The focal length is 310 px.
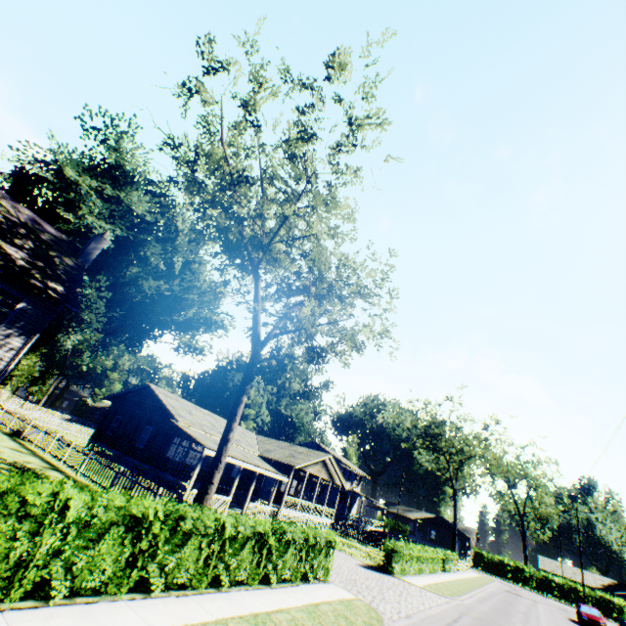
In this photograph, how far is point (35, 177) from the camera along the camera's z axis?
34.4 metres

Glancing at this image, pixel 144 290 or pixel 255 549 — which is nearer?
pixel 255 549

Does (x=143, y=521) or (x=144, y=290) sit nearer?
(x=143, y=521)

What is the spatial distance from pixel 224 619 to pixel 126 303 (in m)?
46.1

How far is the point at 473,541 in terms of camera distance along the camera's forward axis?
71.4m

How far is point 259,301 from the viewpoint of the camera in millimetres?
17547

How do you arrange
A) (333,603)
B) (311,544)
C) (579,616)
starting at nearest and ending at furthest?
(333,603), (311,544), (579,616)

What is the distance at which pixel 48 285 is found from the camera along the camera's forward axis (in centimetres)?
1393

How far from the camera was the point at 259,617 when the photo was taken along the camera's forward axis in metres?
7.92

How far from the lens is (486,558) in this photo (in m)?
55.9

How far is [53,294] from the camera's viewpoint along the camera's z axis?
1376 cm

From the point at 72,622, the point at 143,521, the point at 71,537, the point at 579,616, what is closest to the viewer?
the point at 72,622

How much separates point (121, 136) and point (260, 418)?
48770 millimetres

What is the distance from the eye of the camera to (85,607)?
588 centimetres

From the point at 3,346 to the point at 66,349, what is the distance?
76.8 metres

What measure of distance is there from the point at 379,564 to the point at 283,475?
948 centimetres

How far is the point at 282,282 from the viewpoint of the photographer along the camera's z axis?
24.3 m

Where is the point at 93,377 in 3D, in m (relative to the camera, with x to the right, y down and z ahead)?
(-52.13, 15.21, 74.31)

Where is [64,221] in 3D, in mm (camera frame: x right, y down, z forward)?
(-26494, -9733, 33312)

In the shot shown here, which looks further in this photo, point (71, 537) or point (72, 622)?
point (71, 537)

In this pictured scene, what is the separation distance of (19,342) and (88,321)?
30.1 m

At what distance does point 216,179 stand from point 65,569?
17.3 meters

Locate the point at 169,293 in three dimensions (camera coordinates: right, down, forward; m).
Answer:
(-22.28, -2.96, 48.66)
